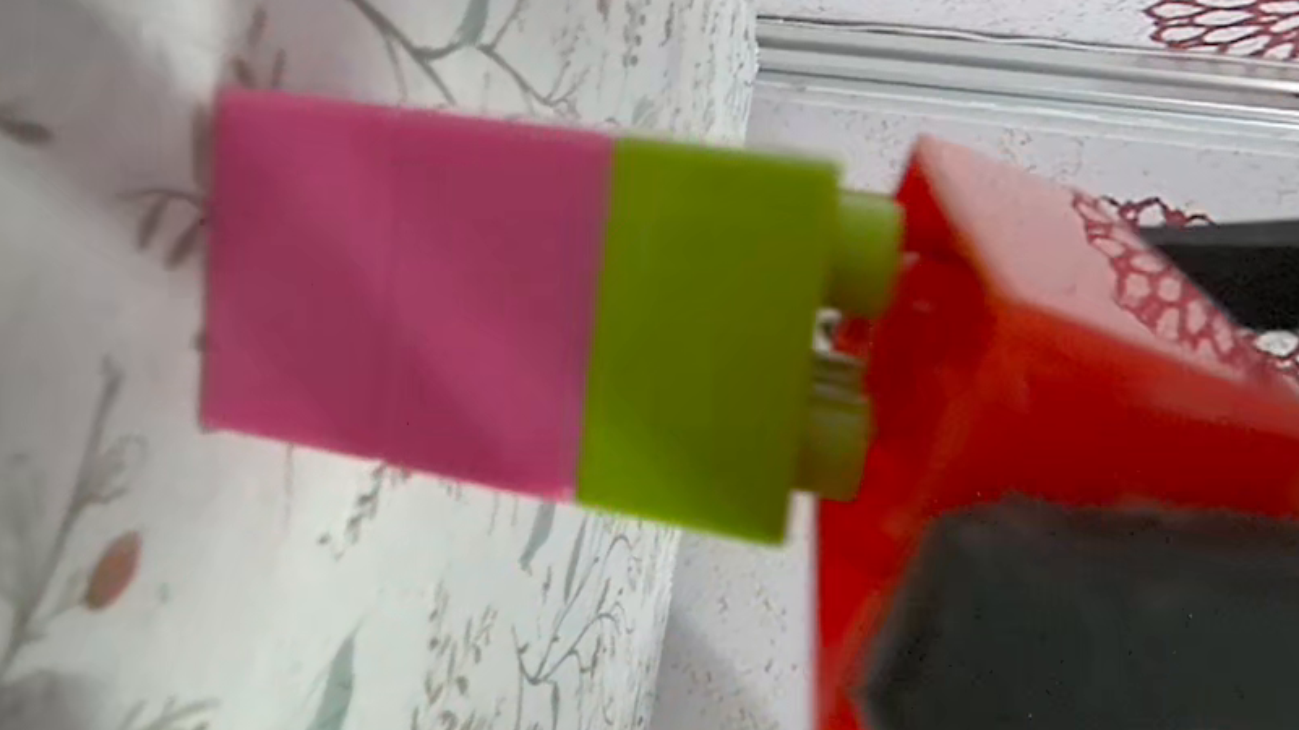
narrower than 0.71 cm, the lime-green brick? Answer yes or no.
No
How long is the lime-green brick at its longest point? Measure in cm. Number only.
2.9
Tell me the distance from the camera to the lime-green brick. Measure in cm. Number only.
8.8
